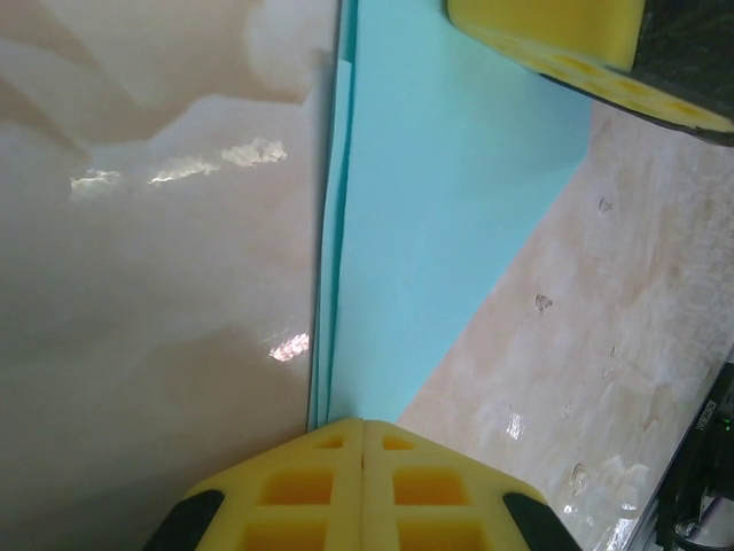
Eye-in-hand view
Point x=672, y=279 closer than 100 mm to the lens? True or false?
False
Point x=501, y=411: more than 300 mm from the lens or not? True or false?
False
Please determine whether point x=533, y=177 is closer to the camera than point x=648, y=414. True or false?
True
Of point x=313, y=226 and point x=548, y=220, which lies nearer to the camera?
point x=313, y=226
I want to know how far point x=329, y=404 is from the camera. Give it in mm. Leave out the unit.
89
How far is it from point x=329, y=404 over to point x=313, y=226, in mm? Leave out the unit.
35
